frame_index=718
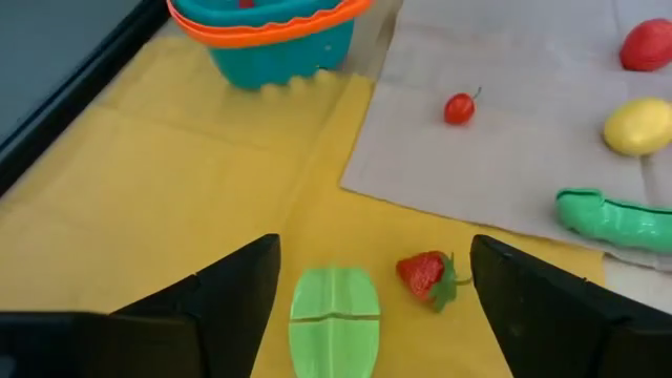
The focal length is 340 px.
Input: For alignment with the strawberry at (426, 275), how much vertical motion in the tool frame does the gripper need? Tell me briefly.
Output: Roughly 6.0 centimetres down.
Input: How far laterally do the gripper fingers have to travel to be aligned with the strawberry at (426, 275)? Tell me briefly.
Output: About 4.2 centimetres to the right.
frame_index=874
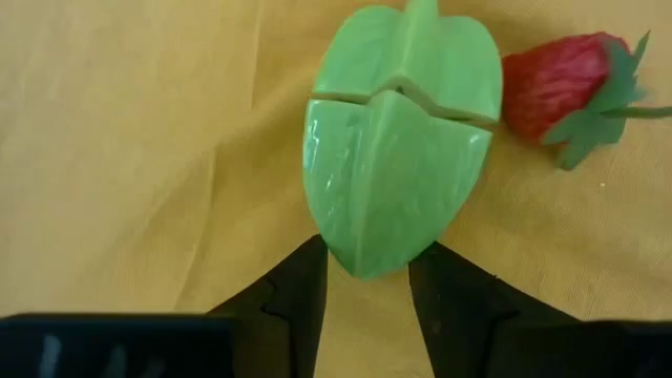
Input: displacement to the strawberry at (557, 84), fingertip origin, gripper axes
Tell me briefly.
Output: Roughly 4.8 centimetres to the right, 5.2 centimetres up and 0.2 centimetres back.
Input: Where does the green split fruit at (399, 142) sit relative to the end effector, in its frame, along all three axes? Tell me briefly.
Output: Roughly 0.4 centimetres to the right, 3.9 centimetres up and 1.8 centimetres back.
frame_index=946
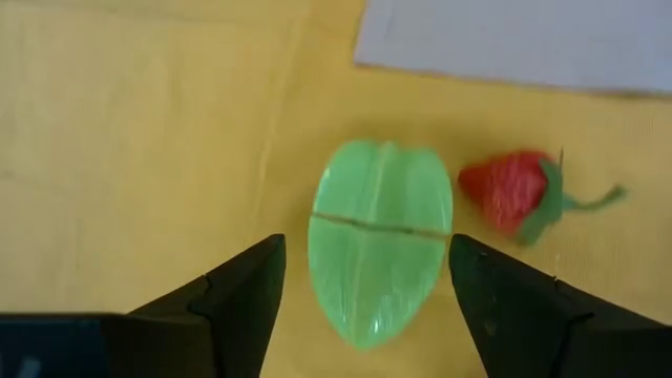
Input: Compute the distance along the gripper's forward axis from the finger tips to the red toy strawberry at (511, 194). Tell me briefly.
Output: About 1.3 centimetres along the axis.
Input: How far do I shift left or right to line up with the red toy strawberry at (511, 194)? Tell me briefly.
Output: 4.9 centimetres to the right.
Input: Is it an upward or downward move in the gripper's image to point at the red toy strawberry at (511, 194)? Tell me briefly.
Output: Up, in the image.
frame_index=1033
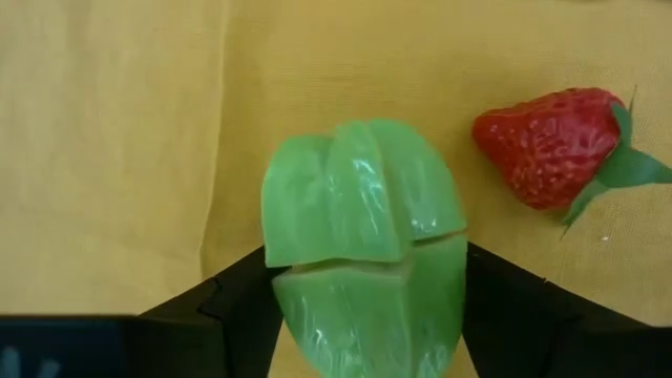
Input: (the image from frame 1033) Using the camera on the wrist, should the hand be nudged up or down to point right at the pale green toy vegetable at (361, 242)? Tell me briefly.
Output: Should be up.
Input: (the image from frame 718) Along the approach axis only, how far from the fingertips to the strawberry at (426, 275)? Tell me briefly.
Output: That'd be 7.7 centimetres.
